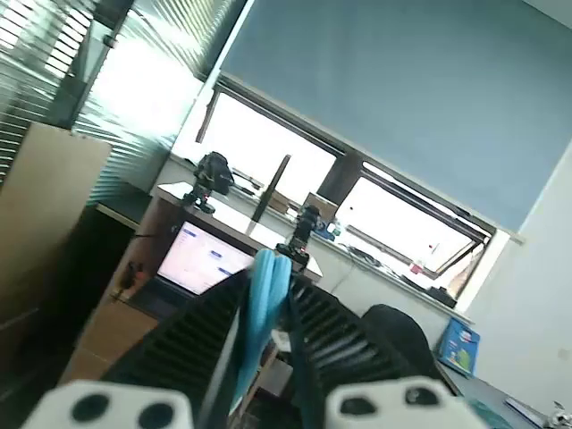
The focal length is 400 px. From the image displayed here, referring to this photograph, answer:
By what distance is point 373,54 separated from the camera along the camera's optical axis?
2276 mm

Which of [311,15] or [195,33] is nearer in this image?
[195,33]

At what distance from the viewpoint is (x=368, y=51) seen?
2.273m

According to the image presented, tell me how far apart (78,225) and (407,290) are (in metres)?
1.758

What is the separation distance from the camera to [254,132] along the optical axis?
7.778ft

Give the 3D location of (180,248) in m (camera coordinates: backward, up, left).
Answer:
(-1.388, -0.115, 0.394)

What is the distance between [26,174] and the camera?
1.104 meters

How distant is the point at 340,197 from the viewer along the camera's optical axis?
94.48 inches

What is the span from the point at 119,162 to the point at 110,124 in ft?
0.809

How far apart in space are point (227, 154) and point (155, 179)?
1.471 ft

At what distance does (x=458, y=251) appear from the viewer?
2518mm

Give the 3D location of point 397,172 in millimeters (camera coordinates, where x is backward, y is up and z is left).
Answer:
(-2359, 251, -603)

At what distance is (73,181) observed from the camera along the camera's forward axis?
1349 millimetres

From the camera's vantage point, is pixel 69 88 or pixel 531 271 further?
pixel 531 271

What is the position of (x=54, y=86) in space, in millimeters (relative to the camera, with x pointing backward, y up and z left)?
(-1079, 344, 640)

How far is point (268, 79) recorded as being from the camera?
7.396 feet

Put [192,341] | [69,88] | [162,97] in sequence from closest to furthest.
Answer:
1. [192,341]
2. [69,88]
3. [162,97]

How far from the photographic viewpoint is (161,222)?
1.254 metres

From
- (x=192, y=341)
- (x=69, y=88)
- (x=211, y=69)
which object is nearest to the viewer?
(x=192, y=341)

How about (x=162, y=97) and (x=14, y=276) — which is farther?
(x=162, y=97)

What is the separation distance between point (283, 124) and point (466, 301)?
1.548 meters

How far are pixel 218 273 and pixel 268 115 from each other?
1227 millimetres

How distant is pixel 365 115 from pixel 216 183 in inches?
55.13
